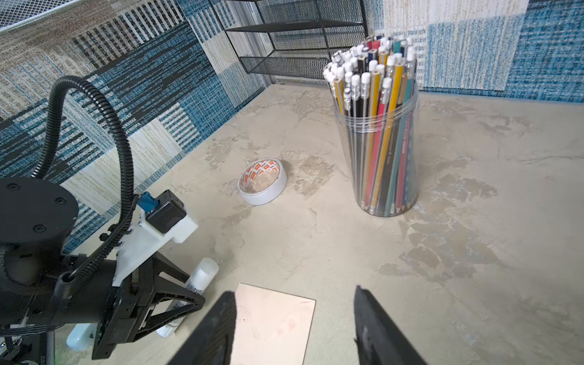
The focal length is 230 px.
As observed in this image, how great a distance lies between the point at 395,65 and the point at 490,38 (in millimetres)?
321

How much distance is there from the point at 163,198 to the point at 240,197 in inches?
7.69

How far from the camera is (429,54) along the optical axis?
0.427 meters

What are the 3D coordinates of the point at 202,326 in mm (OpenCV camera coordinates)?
(-28, 42, 74)

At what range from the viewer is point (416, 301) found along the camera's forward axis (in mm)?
234

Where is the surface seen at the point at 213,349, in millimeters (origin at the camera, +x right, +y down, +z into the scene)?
(-24, 48, 72)

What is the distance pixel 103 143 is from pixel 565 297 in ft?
2.634

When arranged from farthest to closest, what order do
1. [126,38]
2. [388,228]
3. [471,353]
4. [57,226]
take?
[126,38] → [388,228] → [471,353] → [57,226]

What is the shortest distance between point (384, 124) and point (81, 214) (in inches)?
28.12

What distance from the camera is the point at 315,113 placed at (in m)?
0.536

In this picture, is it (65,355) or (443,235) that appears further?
(65,355)

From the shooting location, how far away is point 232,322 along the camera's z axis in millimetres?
92

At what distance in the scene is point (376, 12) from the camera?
443 millimetres

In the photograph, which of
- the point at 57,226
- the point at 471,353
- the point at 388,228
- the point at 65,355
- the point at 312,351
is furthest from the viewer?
the point at 65,355

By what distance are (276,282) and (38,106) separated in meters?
0.590

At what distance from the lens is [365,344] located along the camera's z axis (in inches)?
3.29

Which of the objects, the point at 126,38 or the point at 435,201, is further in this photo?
the point at 126,38

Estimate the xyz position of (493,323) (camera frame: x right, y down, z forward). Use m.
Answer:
(0.179, 0.117, 0.204)

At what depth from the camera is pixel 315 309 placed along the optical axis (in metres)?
0.265

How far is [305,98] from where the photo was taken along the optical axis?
23.92 inches

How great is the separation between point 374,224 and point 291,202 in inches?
5.35

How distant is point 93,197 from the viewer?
57.8 centimetres

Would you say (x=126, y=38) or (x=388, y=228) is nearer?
(x=388, y=228)
